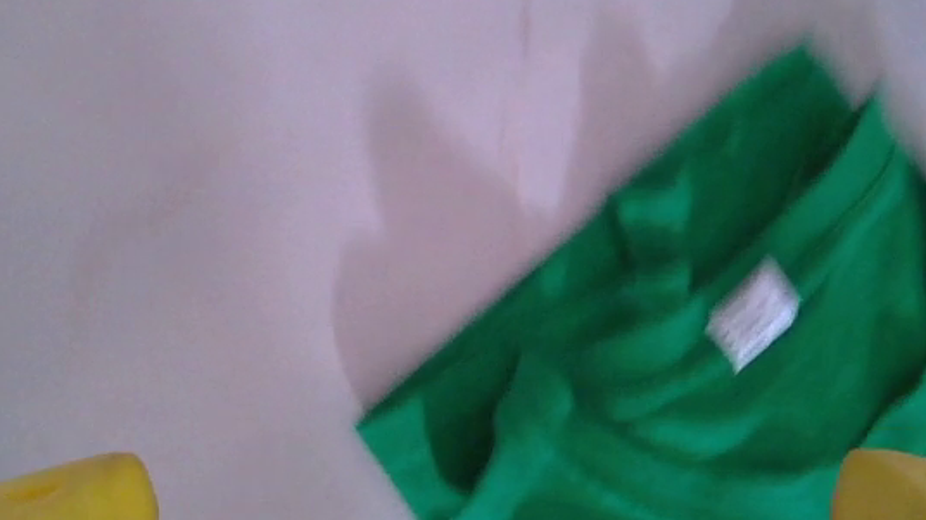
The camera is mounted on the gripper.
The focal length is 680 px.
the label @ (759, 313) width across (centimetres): 2.3
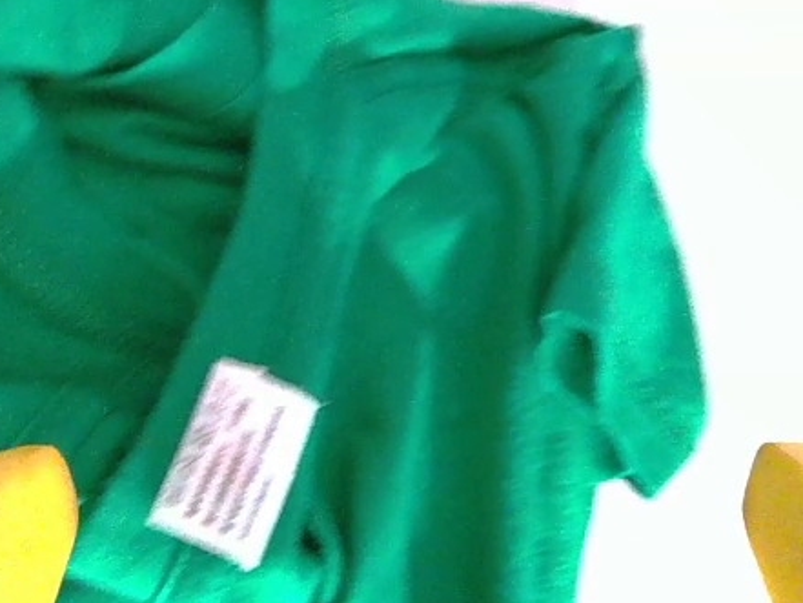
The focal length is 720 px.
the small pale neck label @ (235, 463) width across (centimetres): 2.1
